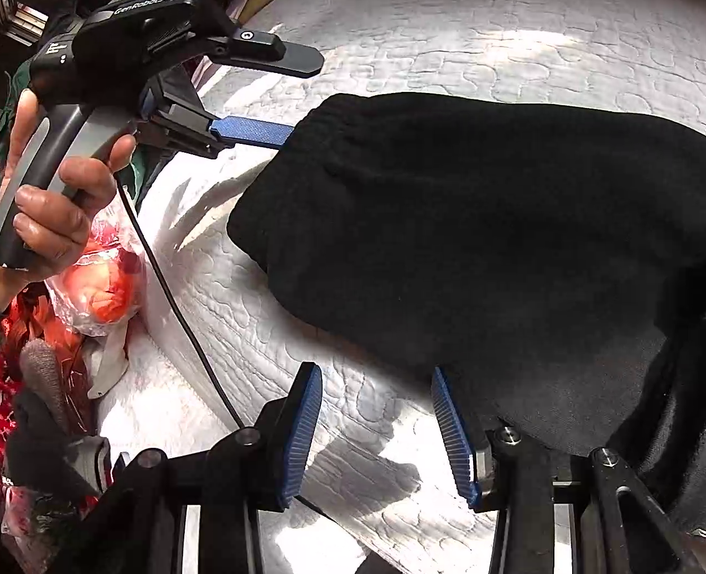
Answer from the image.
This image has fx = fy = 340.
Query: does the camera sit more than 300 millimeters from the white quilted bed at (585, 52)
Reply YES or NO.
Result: NO.
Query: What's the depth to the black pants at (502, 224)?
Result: ~160 millimeters.
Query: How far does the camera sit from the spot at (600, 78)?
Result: ~151 millimeters.
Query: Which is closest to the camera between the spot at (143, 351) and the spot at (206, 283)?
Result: The spot at (206, 283).
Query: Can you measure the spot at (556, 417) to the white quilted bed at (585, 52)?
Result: ~246 millimeters.
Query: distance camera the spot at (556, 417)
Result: ~124 millimeters.
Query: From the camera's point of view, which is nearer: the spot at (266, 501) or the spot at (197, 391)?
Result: The spot at (266, 501).
